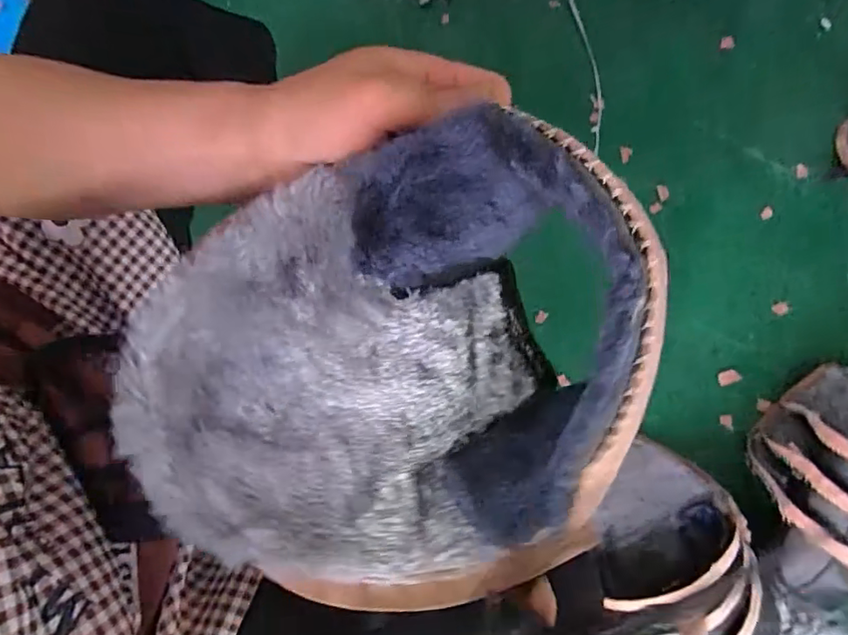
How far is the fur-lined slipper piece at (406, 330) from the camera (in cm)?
23.3
